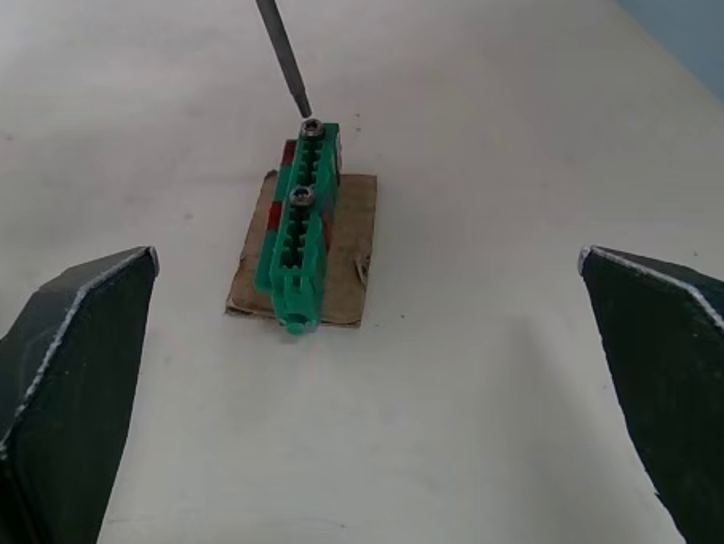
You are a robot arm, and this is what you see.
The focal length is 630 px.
Which sits in front relative to the camera, the surface at (x=611, y=490) or the small green block near (x=302, y=228)?
the surface at (x=611, y=490)

Taking 60 mm as the threshold, is the surface at (x=373, y=264) beyond it from the camera? Write 1 for yes and 0 for no.
1

The surface at (x=585, y=221) or the surface at (x=219, y=84), which one's closer?
the surface at (x=585, y=221)

Please report the distance between the lens and the surface at (x=198, y=538).
101 mm

If I'm looking through this camera, how far away is the surface at (x=210, y=388)?
117 mm

Estimate the distance from the camera to the surface at (x=401, y=469).
108 mm

distance the surface at (x=585, y=221) and the surface at (x=611, y=490)
58 mm

